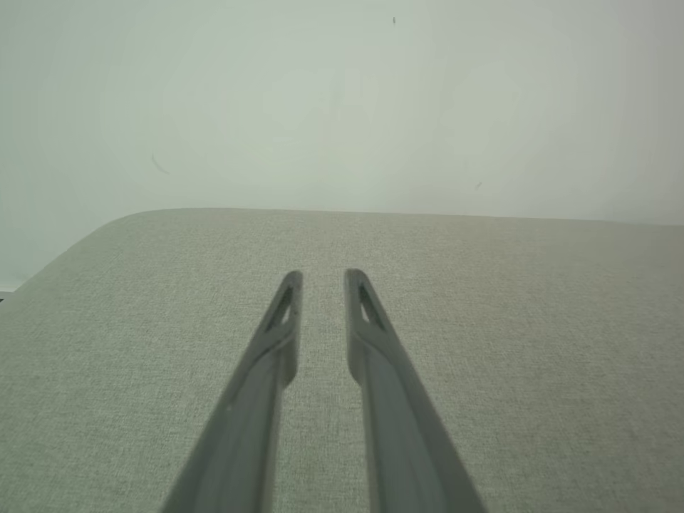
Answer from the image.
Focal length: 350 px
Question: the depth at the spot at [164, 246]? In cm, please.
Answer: about 38.6 cm

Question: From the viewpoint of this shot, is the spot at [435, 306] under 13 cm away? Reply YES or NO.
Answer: NO

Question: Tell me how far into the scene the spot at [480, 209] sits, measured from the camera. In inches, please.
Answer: about 26.6 in

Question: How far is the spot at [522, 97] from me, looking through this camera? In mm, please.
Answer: about 590 mm

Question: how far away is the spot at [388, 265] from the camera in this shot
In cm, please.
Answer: about 34.9 cm

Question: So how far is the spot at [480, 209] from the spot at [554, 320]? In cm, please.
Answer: about 42.2 cm

